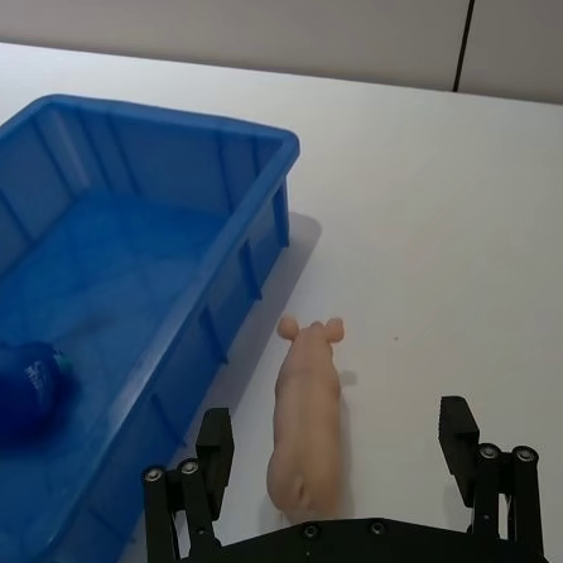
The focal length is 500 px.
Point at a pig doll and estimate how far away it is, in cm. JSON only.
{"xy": [304, 471], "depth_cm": 18.5}
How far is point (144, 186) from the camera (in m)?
0.343
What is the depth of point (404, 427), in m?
0.247
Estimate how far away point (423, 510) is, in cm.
22.1
